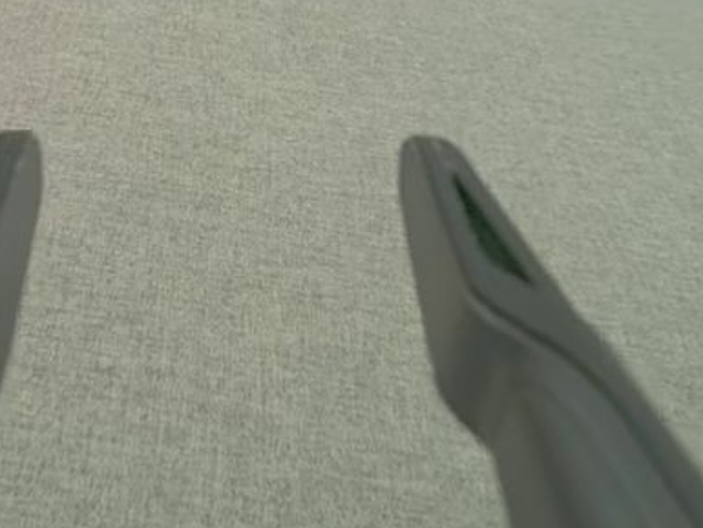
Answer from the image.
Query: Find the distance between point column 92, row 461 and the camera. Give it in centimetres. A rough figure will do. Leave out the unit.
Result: 20
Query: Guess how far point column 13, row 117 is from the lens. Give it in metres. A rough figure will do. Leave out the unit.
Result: 0.26
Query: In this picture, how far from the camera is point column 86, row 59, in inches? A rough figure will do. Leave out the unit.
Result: 11
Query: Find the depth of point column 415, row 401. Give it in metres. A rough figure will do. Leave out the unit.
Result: 0.23
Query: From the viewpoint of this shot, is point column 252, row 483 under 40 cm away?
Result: yes
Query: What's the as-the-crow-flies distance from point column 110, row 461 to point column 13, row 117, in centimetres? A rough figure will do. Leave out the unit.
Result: 12
